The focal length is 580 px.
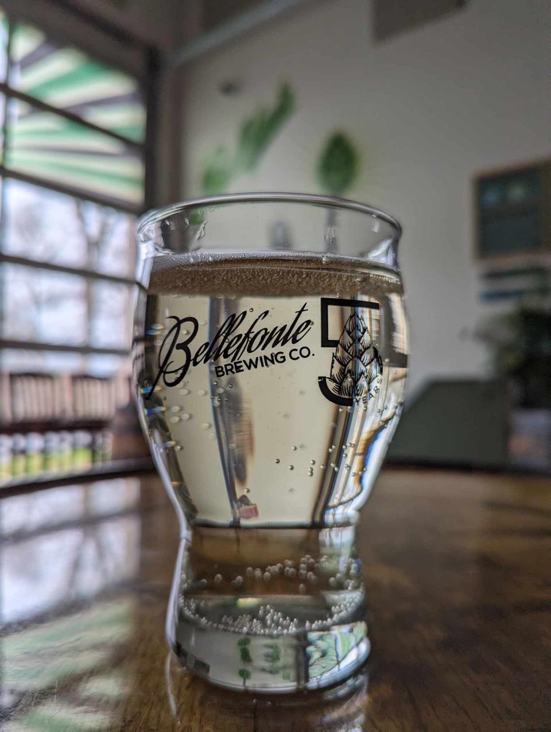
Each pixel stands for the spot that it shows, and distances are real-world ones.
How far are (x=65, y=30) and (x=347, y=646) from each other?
15.2ft

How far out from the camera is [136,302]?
0.29 m

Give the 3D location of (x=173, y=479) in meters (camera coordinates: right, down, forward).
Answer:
(-0.05, 0.05, 0.27)

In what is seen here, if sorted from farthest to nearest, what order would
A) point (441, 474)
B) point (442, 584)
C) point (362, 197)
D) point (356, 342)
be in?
point (362, 197)
point (441, 474)
point (442, 584)
point (356, 342)

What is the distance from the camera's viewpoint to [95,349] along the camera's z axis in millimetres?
4078

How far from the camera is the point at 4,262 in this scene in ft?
11.7

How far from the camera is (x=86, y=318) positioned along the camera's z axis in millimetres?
4098

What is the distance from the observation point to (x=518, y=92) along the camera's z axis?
293 cm

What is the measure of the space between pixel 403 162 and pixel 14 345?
259 centimetres

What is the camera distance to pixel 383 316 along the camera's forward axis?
0.26 meters

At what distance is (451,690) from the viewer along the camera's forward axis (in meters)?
0.21

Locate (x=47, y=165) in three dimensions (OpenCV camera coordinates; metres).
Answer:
(-1.52, -1.34, 3.85)

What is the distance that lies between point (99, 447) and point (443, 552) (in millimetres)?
3647

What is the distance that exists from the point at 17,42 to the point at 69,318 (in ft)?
5.80

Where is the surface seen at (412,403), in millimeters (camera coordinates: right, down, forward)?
(662, 180, 2797)

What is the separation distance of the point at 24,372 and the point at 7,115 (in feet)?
5.35

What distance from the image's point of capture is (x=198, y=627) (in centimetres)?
24

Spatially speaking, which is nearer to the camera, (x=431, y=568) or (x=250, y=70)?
(x=431, y=568)

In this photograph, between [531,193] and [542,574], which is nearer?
[542,574]

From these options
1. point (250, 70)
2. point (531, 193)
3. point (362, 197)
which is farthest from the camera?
point (250, 70)

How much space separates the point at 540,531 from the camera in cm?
46

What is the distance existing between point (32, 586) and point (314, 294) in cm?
23

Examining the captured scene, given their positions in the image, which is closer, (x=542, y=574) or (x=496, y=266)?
(x=542, y=574)
